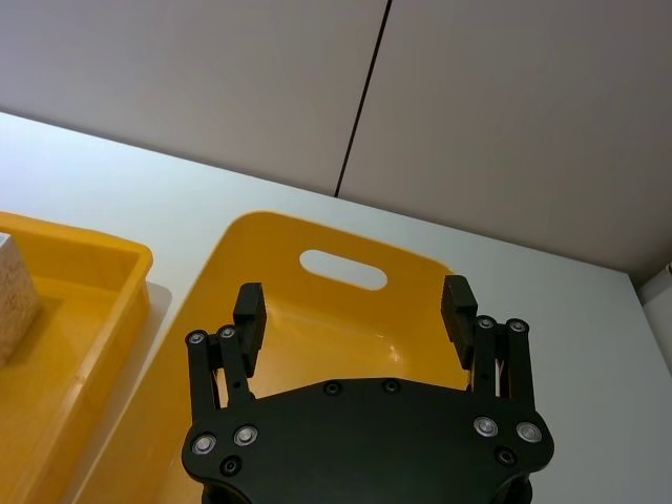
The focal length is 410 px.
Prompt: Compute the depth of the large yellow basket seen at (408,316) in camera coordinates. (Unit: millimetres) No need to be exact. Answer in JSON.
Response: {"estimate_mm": 388}

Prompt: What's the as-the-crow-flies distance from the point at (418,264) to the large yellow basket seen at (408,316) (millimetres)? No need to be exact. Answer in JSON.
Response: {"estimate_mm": 68}

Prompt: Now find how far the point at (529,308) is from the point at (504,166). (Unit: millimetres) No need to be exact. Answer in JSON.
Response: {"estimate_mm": 180}

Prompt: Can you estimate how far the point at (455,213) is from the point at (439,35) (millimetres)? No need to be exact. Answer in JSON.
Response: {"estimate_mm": 227}

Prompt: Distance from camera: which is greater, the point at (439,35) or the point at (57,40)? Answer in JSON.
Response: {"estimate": "point at (57,40)"}

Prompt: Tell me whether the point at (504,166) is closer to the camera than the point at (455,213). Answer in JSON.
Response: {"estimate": true}

